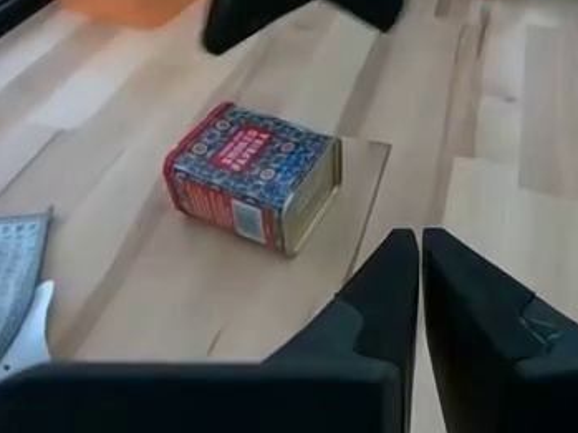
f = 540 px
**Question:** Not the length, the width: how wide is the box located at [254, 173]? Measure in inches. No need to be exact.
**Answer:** 4 inches.

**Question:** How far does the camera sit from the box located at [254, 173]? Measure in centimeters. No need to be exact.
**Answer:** 30 centimeters.

